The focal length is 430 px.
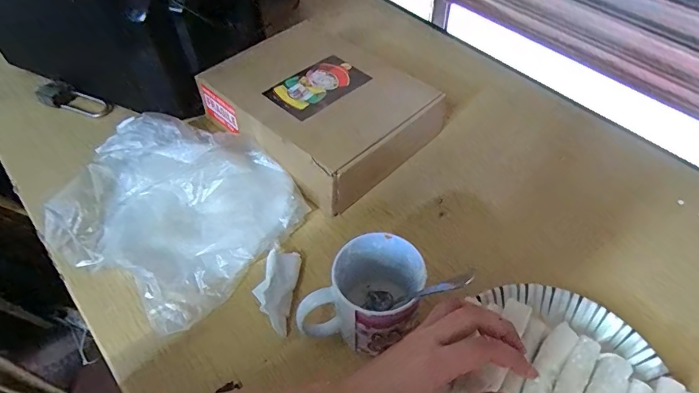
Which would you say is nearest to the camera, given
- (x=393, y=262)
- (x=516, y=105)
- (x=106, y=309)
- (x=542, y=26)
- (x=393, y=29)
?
(x=393, y=262)

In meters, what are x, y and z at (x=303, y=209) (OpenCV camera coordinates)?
(-0.053, 0.016, 0.504)

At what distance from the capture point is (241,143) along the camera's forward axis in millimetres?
550

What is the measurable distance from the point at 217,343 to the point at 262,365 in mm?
50

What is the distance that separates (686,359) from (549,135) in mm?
336

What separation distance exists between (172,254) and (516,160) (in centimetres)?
45.2

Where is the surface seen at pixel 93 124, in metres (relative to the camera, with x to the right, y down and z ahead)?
(-0.472, -0.132, 0.827)

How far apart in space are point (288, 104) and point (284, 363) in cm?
30.1

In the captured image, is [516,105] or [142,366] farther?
[516,105]

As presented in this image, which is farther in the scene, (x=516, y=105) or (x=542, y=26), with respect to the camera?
(x=542, y=26)

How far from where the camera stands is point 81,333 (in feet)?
4.91

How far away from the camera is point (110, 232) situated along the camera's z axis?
1.666 ft

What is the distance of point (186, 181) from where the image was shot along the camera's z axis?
52.3 centimetres

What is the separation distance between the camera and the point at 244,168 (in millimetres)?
528

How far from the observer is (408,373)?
0.30 m

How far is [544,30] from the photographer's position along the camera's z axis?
1221 mm

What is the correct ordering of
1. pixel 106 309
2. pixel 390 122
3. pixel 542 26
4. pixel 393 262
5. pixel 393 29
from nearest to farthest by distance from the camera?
pixel 393 262 < pixel 106 309 < pixel 390 122 < pixel 393 29 < pixel 542 26

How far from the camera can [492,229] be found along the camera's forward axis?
504 mm

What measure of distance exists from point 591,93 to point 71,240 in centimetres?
150.2

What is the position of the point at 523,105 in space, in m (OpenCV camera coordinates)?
(0.274, -0.142, 0.660)

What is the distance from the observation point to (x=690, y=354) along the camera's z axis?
402mm

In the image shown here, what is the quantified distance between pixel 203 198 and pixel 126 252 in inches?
3.91

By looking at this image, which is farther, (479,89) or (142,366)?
(479,89)
